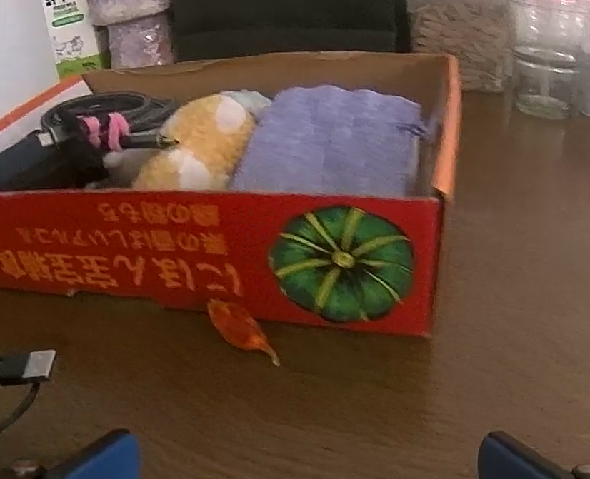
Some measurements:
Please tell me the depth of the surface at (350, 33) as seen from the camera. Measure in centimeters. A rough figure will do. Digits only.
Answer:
52
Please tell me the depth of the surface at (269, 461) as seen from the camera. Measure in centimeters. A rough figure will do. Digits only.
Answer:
18
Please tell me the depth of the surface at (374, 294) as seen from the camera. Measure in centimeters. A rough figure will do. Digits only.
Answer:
22
